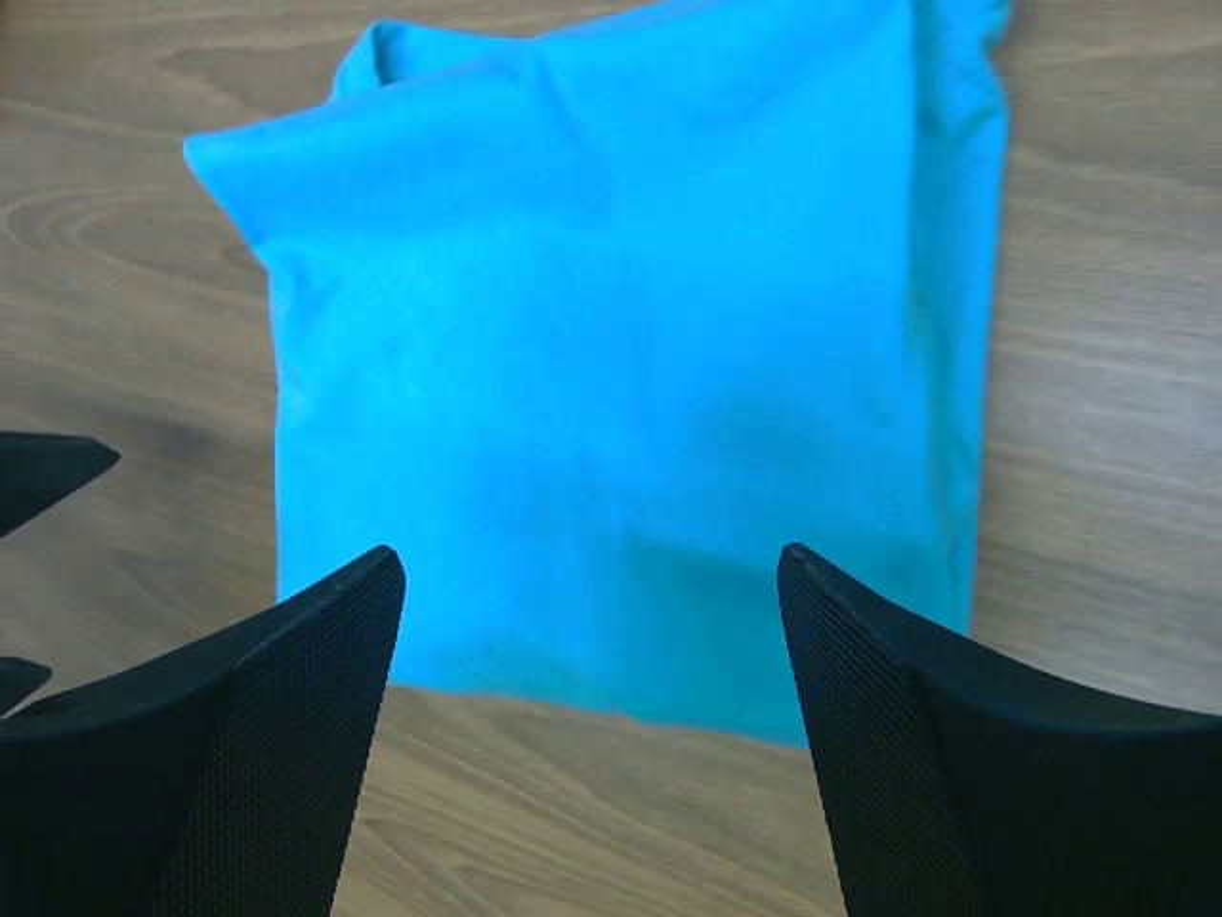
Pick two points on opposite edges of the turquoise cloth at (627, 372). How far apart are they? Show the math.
Actual span ≈ 21.7 cm
Endpoints: (279, 372), (984, 372)
Span in pixels = 984 - 279 = 705 px
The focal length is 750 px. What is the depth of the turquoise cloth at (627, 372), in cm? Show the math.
Distance from the camera = focal length · actual span / span in pixels = 750 · 21.7 / 705 = 23.1 cm
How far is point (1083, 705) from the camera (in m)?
0.07
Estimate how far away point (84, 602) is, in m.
0.36
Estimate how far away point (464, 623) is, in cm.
22.7
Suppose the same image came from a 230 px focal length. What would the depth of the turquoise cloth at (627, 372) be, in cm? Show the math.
Distance from the camera = focal length · actual span / span in pixels = 230 · 21.7 / 705 = 7.1 cm
